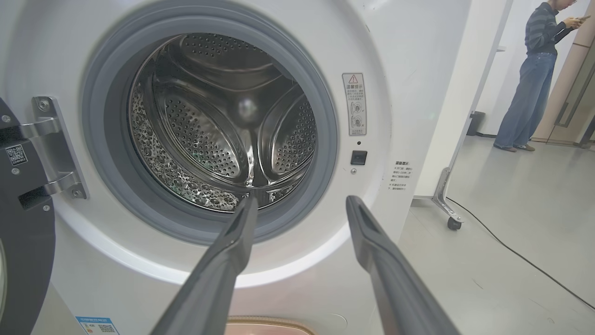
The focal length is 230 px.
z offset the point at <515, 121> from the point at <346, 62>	83 inches
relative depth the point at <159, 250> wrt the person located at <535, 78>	-71 inches
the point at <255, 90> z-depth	24 inches
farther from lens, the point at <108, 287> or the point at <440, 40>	The point at <108, 287>
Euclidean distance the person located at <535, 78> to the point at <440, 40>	122 inches
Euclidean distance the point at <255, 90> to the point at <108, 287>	21 inches
